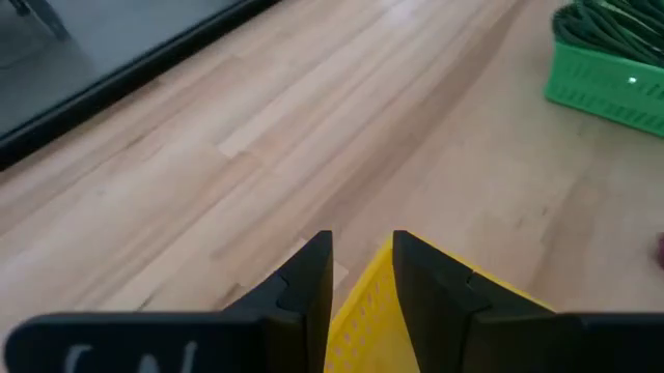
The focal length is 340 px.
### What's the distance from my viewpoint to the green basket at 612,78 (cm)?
24.9 centimeters

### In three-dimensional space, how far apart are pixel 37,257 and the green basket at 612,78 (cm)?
44.1 centimeters

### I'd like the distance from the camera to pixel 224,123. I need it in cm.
30.6 centimeters

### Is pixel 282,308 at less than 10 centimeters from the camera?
yes

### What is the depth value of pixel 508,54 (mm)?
341 millimeters

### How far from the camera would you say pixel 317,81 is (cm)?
33.4 centimeters

